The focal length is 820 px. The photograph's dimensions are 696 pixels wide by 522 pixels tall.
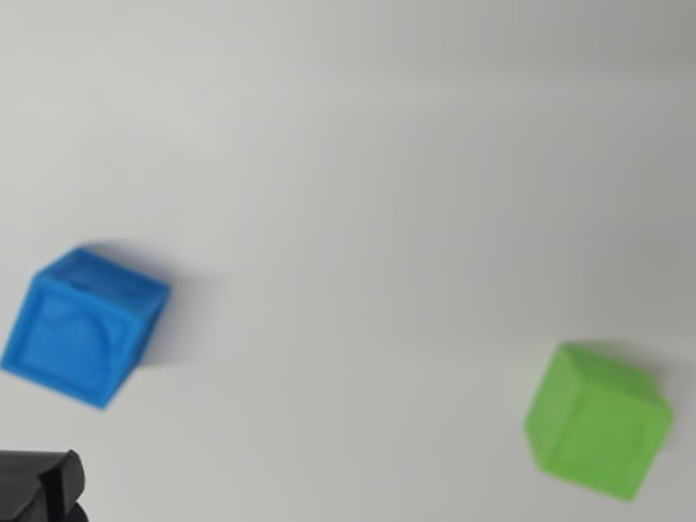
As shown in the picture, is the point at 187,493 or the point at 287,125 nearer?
the point at 287,125

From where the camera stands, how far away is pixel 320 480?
1.587 ft

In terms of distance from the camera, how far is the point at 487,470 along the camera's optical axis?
47.7 centimetres

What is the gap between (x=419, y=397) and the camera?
0.467 metres

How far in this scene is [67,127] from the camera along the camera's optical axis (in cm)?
43.7

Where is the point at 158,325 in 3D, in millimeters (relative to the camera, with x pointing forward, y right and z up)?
(463, -103, -35)

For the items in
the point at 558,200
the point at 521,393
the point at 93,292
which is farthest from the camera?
the point at 521,393

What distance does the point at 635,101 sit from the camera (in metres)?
0.416

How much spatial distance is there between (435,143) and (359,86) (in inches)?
1.92

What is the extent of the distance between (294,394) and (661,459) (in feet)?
0.713

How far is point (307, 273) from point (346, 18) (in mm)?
135

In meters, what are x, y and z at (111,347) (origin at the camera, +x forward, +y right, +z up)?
(0.409, -0.113, -0.042)

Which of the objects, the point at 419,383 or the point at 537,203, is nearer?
the point at 537,203

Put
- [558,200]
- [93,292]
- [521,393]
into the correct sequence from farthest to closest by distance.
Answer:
1. [521,393]
2. [558,200]
3. [93,292]

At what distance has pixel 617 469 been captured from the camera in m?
0.416

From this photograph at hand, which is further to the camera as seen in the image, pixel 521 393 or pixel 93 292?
pixel 521 393

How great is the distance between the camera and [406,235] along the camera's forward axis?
0.442 m

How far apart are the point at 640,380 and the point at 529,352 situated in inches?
2.42

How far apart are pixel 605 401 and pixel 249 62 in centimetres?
24.9

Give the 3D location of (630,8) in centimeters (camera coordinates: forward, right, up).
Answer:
(40.4, 14.2, 12.7)

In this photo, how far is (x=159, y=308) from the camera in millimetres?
441

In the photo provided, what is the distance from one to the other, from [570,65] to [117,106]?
23.2 centimetres

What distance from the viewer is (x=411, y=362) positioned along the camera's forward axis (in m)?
0.462
